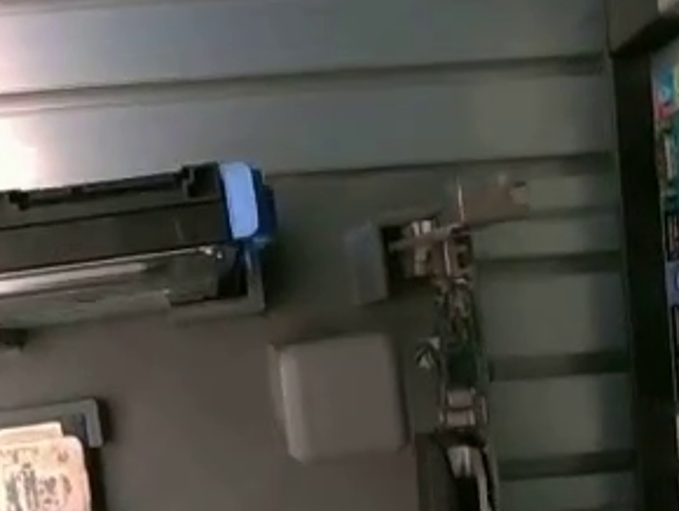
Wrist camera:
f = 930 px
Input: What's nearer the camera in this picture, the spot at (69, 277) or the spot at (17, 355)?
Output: spot at (69, 277)
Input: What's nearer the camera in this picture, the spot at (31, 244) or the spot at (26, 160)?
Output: spot at (31, 244)
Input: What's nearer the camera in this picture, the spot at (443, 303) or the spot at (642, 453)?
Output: spot at (443, 303)
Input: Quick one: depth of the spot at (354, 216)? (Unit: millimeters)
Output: 368
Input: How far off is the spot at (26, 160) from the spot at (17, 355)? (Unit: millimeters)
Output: 77
